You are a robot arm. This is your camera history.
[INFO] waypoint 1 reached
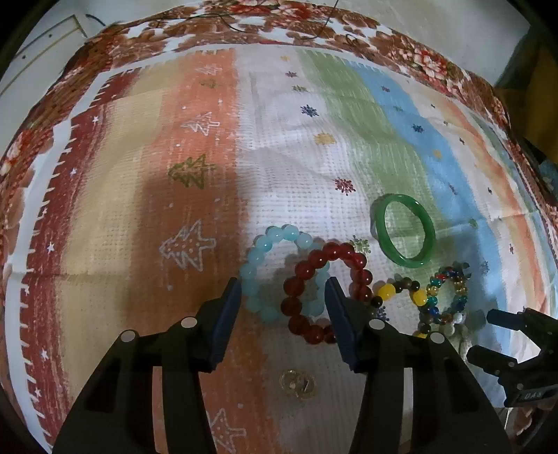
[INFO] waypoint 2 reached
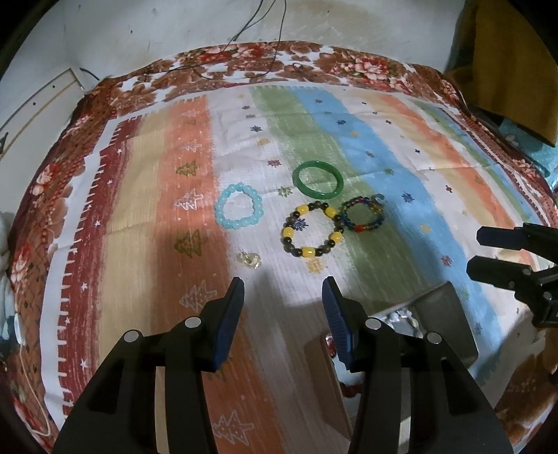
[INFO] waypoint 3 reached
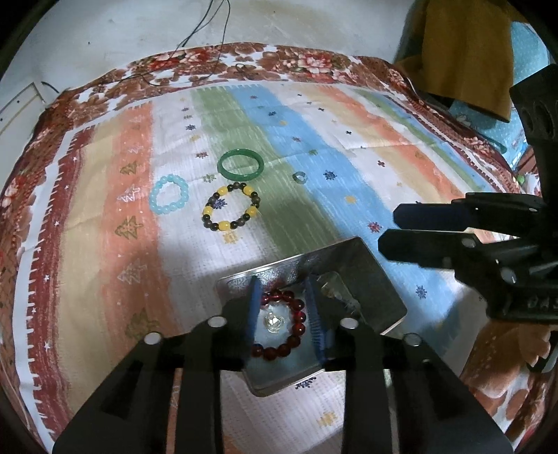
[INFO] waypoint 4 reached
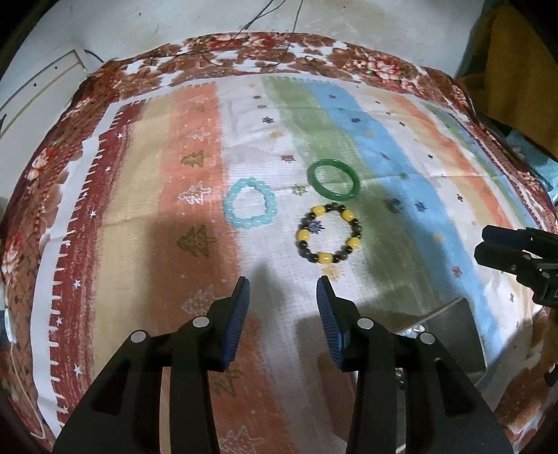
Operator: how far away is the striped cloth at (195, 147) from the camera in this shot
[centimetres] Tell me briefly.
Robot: I'd estimate 29.3 cm.
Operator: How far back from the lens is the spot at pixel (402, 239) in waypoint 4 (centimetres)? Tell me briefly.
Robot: 25.2 cm or so.
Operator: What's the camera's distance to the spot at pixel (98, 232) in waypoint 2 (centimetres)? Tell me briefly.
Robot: About 23.1 cm.
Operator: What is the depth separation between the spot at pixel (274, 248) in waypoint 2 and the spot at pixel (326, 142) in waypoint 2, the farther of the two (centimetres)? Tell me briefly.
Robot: Approximately 12.6 cm.
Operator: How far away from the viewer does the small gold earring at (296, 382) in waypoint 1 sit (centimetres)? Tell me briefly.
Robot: Roughly 11.5 cm from the viewpoint.
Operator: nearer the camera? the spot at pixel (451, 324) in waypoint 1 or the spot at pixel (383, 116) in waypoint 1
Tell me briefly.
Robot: The spot at pixel (451, 324) in waypoint 1, I think.
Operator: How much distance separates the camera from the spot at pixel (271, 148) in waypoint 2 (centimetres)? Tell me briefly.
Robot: Around 34.5 cm.
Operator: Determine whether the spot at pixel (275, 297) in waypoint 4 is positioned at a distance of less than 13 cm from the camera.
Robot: No.
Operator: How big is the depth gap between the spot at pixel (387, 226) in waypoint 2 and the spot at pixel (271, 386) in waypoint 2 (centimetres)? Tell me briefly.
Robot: 11.5 cm more distance.
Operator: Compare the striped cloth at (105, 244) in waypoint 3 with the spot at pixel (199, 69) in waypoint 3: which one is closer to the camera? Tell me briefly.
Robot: It's the striped cloth at (105, 244) in waypoint 3.
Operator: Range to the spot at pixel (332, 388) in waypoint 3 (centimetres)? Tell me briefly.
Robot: 16.7 cm from the camera.
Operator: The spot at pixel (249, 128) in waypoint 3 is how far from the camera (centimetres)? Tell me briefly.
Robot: Estimated at 40.1 cm.
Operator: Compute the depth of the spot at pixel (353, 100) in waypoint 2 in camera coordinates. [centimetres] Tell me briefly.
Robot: That's 50.9 cm.
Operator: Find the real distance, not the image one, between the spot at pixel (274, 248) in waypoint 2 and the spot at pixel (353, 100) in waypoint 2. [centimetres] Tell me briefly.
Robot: That's roughly 51.9 cm.
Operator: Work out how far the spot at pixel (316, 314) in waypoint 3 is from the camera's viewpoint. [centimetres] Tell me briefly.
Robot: The spot at pixel (316, 314) in waypoint 3 sits about 8.7 cm away.
